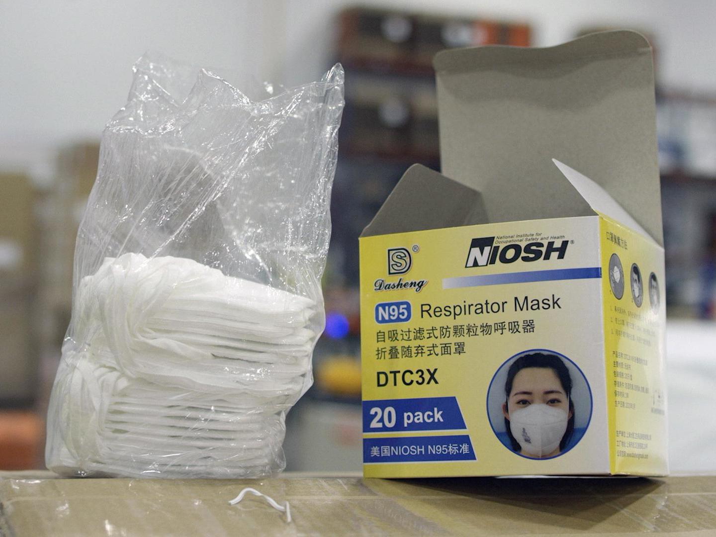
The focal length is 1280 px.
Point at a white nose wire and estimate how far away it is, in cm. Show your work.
Location: (268, 499)
Edge pixels: (238, 493), (290, 510)
Size in pixels = √((290 − 238)² + (510 − 493)²) = 55 px
True size ≈ 2.9 cm
Depth = focal length × true size / size in pixels = 1280 × 2.9 / 55 = 67.5 cm
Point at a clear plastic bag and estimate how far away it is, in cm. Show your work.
Location: (198, 280)
Edge pixels: (146, 475), (243, 97)
Size in pixels = √((243 − 146)² + (475 − 97)²) = 390 px
True size ≈ 23.2 cm
Depth = focal length × true size / size in pixels = 1280 × 23.2 / 390 = 76.1 cm
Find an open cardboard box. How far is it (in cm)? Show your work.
Location: (521, 274)
Edge pixels: (486, 475), (571, 42)
Size in pixels = √((571 − 486)² + (475 − 42)²) = 441 px
True size ≈ 27.1 cm
Depth = focal length × true size / size in pixels = 1280 × 27.1 / 441 = 78.7 cm
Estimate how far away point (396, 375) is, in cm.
79.1
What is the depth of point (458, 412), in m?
0.761
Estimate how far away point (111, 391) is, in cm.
72.1
